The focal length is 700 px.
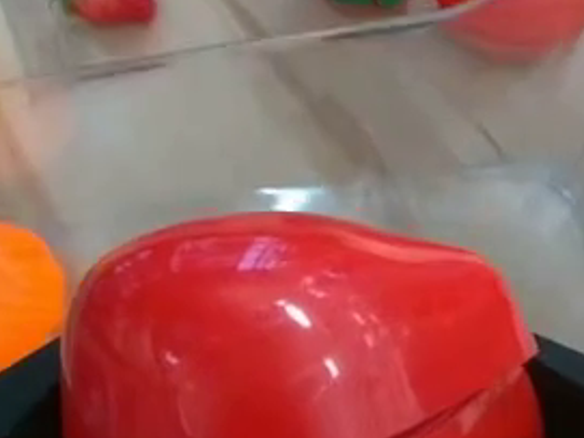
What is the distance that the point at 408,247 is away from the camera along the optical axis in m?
0.082

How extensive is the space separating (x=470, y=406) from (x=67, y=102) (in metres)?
0.237

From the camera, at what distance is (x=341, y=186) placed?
0.816 feet

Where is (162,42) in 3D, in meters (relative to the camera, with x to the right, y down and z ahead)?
(-0.052, -0.070, 0.277)

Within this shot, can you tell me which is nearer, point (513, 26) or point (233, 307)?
point (233, 307)

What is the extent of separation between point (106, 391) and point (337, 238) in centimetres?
3.0

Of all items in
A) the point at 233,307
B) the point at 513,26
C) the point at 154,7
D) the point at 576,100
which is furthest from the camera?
the point at 154,7

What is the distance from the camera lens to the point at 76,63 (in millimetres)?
280

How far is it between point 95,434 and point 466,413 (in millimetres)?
39

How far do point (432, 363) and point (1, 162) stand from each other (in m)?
0.240

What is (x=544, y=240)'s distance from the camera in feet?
0.768

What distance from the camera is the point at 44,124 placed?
0.898 ft

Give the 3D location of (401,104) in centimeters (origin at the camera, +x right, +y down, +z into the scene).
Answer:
(3.9, -4.1, 25.5)

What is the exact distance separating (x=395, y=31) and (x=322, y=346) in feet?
0.701

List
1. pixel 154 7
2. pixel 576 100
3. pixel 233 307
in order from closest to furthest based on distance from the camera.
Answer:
pixel 233 307, pixel 576 100, pixel 154 7

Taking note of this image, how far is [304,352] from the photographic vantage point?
0.068 meters

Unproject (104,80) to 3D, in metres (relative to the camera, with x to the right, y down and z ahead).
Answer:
(-0.075, -0.055, 0.276)

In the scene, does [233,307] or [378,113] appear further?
[378,113]

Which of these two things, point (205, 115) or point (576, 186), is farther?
point (205, 115)

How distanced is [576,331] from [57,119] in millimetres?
202

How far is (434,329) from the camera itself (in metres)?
0.074

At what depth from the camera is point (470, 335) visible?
3.05 inches

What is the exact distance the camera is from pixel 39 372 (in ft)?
0.272
